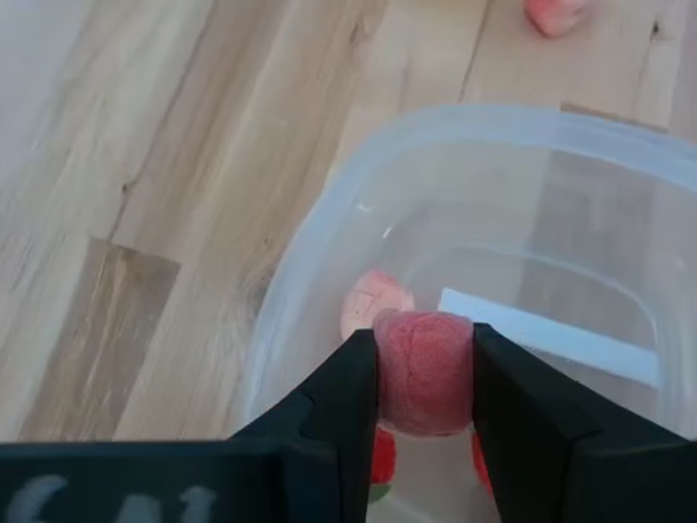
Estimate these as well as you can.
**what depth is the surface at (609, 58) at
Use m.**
Roughly 0.203 metres.

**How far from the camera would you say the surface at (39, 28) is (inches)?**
Roughly 8.8 inches.

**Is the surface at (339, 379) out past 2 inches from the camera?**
Yes.

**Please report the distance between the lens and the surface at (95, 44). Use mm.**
Roughly 220 millimetres.

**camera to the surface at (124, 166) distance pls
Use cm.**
Roughly 20.4 centimetres.

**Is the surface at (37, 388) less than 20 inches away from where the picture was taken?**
Yes.

